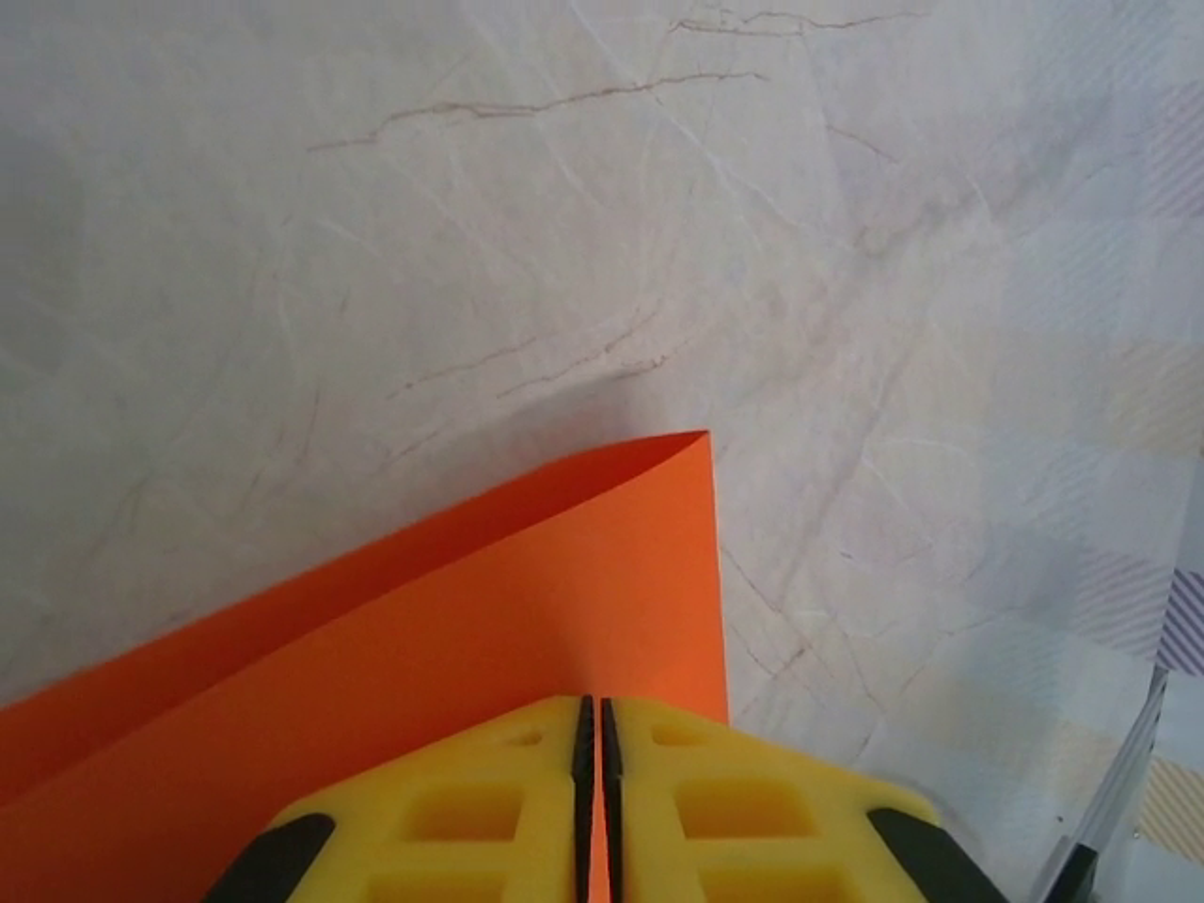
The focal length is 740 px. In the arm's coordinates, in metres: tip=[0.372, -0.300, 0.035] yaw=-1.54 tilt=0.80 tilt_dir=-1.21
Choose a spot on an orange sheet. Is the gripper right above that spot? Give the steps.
Orange sheet: at (570, 582)
Where the gripper would land: (527, 692)
Error right in the image ≈ 0.001 m
Error up in the image ≈ 0.019 m
Image right, in the arm's axes = (cos(yaw), sin(yaw)) = (cos(-1.54), sin(-1.54)) = (0.031, -1.000)
Image up, in the arm's axes = (-sin(yaw), cos(yaw)) = (1.000, 0.031)
Move = error right · image right + error up · image up = 0.001 · (0.031, -1.000) + 0.019 · (1.000, 0.031) = (0.019, 0.000) m
New position = tip + move = (0.372, -0.300) + (0.019, 0.000) = (0.391, -0.300) m
Length of the move = √(0.019² + 0.000²) = 0.019 m
Lined up (within 0.02 m)? 0.019 < 0.02, so yes
